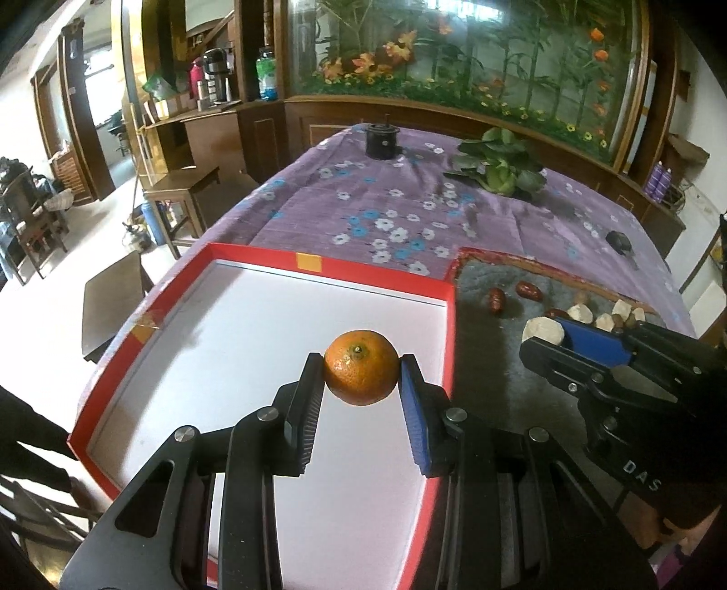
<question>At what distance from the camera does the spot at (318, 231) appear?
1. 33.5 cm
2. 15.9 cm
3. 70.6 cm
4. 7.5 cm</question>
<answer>1</answer>
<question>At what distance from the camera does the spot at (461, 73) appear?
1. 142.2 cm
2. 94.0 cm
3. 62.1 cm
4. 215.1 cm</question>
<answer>2</answer>
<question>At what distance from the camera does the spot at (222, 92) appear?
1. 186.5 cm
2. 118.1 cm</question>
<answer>2</answer>
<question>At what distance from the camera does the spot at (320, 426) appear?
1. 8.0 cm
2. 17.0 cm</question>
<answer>2</answer>
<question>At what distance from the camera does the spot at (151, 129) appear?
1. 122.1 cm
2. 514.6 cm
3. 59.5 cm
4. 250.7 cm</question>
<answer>1</answer>
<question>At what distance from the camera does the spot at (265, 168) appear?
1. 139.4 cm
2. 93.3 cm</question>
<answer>1</answer>
